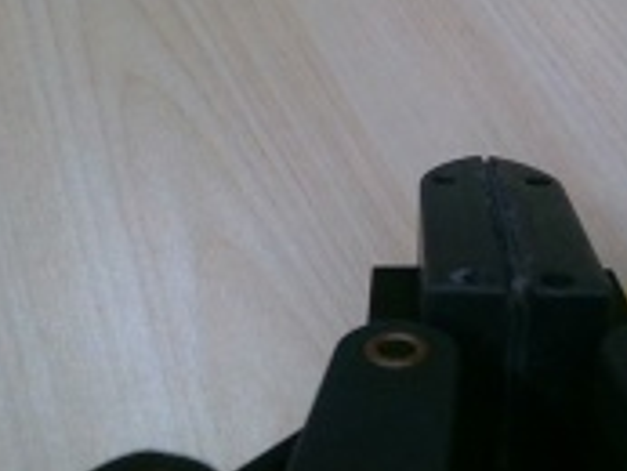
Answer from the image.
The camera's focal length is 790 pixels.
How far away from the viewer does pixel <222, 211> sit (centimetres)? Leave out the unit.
15.7
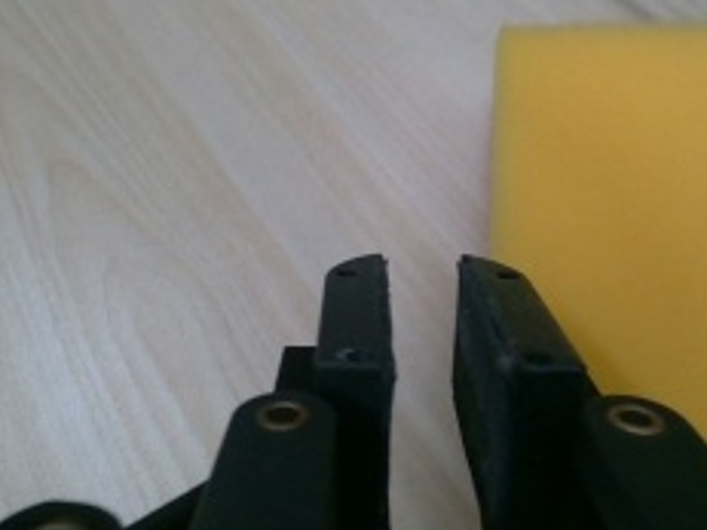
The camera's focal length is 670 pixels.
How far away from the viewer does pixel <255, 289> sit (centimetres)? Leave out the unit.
16.0
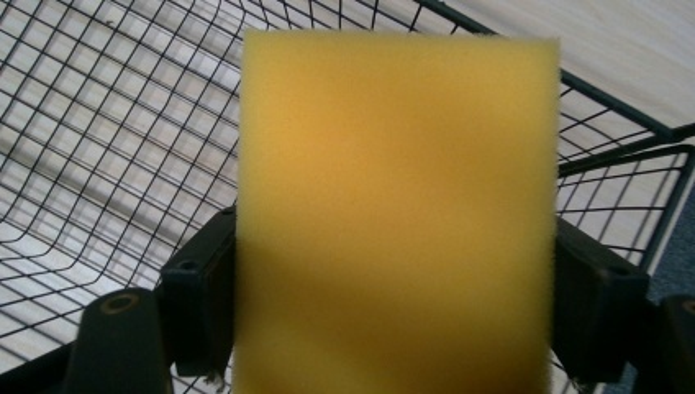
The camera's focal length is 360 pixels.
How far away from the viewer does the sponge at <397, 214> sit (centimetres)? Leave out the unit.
7.2
